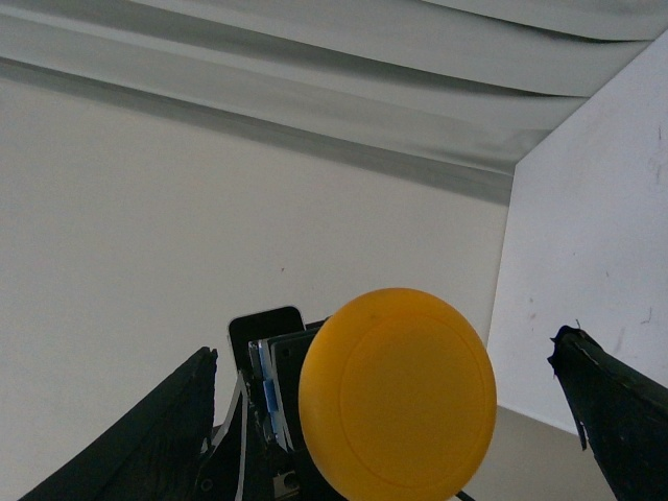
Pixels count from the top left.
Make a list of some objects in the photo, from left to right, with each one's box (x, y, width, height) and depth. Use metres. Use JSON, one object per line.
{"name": "gray curtain", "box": [0, 0, 668, 192], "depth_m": 0.611}
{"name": "yellow round lid", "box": [300, 288, 196, 213], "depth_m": 0.071}

